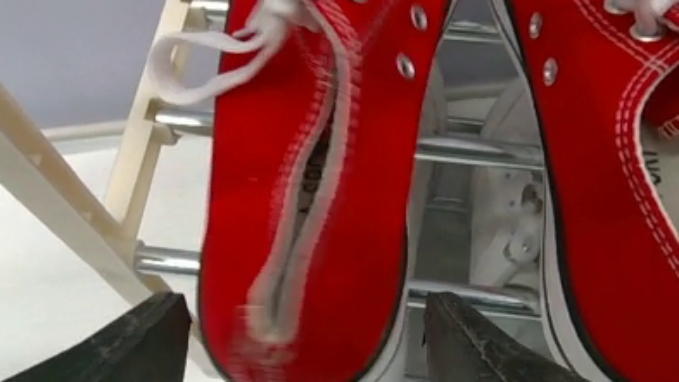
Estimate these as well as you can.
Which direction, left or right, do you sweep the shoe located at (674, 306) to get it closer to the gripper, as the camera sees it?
left
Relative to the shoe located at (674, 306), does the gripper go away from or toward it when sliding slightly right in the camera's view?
toward
